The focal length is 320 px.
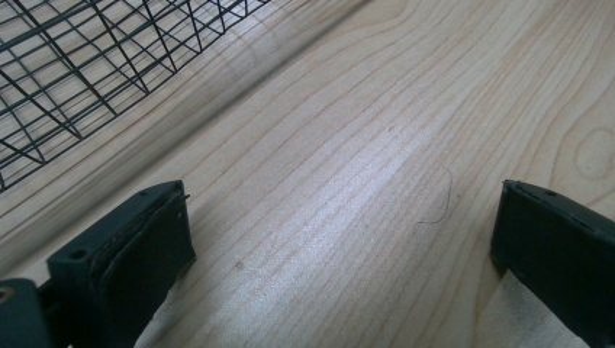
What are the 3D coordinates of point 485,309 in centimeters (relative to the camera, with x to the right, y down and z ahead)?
(5.0, 3.8, 8.6)

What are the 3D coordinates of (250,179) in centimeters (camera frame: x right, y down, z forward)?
(-1.9, 0.2, 10.6)

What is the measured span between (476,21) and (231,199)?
0.134 metres

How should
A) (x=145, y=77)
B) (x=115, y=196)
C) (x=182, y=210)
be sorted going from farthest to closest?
(x=145, y=77) → (x=115, y=196) → (x=182, y=210)

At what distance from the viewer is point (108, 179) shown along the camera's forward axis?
107 mm

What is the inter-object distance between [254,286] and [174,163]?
51mm

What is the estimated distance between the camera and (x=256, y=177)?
107mm

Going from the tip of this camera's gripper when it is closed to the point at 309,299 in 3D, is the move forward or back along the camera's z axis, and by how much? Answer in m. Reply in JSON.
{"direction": "back", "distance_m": 0.024}

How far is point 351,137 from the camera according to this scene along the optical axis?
11.4 cm

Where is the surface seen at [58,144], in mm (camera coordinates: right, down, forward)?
(-89, -11, 113)

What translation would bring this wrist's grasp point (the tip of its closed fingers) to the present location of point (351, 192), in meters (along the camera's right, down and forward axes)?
(0.004, 0.000, -0.009)

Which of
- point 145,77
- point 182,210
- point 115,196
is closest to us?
point 182,210

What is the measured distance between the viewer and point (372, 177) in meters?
0.106

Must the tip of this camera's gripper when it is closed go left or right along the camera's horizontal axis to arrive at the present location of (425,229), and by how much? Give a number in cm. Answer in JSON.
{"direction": "right", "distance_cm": 2.6}

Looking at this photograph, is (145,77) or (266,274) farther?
(145,77)

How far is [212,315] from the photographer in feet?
0.287

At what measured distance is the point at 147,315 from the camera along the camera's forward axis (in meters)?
0.067

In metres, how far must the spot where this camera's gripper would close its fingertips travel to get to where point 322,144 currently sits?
0.018

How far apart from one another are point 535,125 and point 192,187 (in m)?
0.125

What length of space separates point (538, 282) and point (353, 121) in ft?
0.240

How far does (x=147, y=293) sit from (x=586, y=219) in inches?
3.56

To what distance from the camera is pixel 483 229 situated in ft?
0.317

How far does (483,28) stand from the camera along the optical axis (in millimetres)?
140

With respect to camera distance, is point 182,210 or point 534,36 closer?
point 182,210

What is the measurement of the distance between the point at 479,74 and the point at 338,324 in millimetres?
110

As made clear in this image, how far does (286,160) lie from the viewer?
0.359ft
